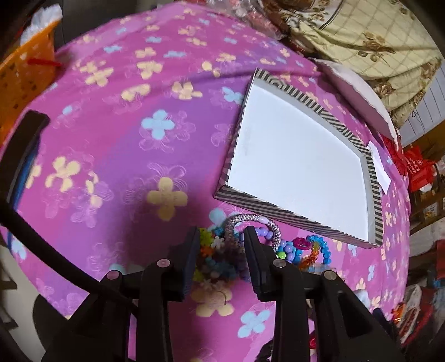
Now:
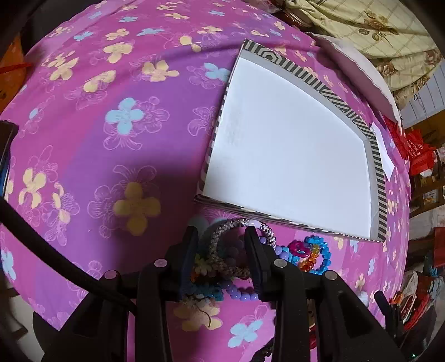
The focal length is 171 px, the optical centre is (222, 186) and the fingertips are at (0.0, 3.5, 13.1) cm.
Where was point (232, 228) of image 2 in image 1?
[246, 221]
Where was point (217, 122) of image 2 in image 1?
[236, 135]
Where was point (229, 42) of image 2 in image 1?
[242, 70]
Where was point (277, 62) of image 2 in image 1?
[283, 88]
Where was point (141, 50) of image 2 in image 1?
[169, 70]
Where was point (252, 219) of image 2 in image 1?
[262, 215]
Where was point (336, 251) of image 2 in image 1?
[335, 252]
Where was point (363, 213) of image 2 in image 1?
[360, 220]
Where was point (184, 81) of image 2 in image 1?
[206, 101]
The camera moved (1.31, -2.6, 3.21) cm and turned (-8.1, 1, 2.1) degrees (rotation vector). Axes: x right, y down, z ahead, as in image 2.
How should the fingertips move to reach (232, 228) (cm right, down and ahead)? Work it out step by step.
In image 1: (246, 221)
Lens distortion: small
Without the rotation = (246, 221) rotated by (8.1, -1, -2.1) degrees = (243, 195)
Disparity in y = 195 - 228 = -33 px
Pixels from centre = 195 - 186 = 9 px
Depth = (focal length * move down - pixels from centre * move ahead) / disparity = (171 * (-2.6) - 9 * 3.21) / (-33) = (-444.6 - 28.89) / (-33) = -473.49 / (-33) = 14.3 cm
Right of the camera = (x - centre x) * depth / focal length = (232 - 222) * 14.3 / 171 = 0.8 cm
Down from the camera = (y - centre y) * depth / focal length = (228 - 186) * 14.3 / 171 = 3.5 cm
From the fingertips = (right, down, depth) - fingertips = (0.8, 3.5, 14.3) - (0.0, 3.5, 13.1) = (0.8, 0.0, 1.2) cm
Would the fingertips close on that exact spot? maybe
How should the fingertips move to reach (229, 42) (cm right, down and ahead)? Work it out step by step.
In image 1: (242, 70)
Lens distortion: too large to triangulate
Depth ≈ 18.7 cm
Right of the camera ≈ 1.0 cm
Down from the camera ≈ -21.3 cm
From the fingertips = (right, down, depth) - fingertips = (1.0, -21.3, 18.7) - (0.0, 3.5, 13.1) = (1.0, -24.8, 5.6) cm
Would the fingertips close on that exact spot? no
